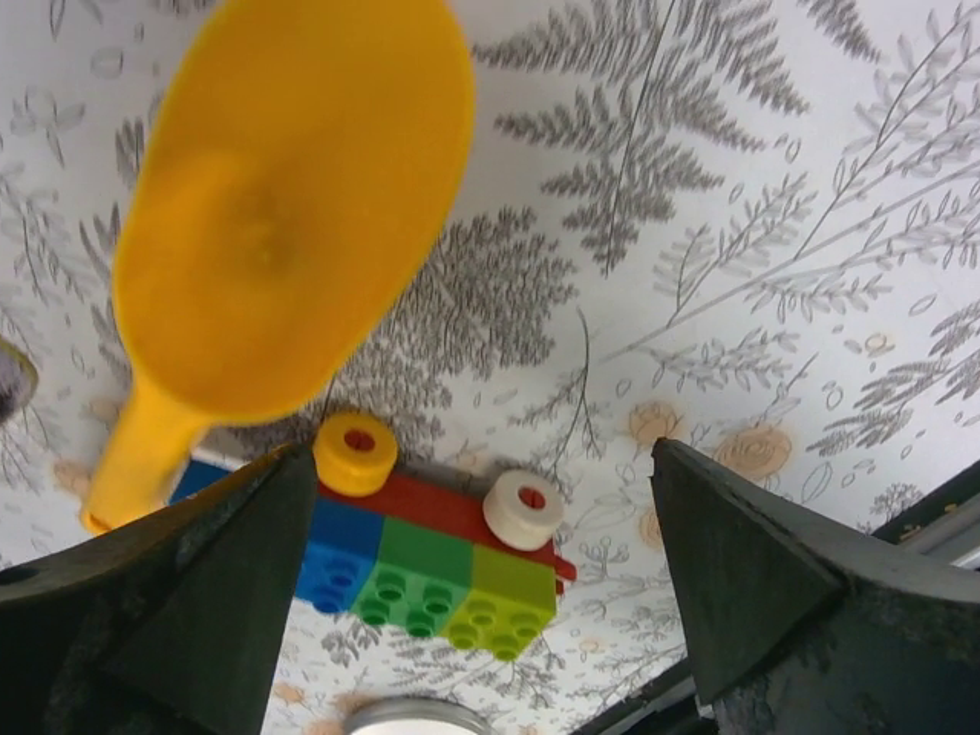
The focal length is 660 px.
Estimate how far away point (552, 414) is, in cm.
22.8
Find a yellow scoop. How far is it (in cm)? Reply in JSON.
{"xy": [219, 299], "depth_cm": 16.3}
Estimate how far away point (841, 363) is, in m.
0.21
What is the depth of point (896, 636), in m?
0.06
